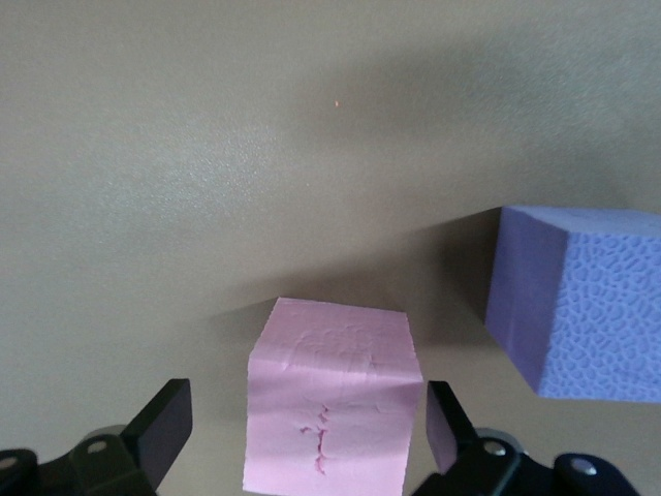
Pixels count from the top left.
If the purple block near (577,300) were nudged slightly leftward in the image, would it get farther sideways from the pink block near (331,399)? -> No
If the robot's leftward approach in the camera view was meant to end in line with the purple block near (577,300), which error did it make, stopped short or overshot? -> Overshot
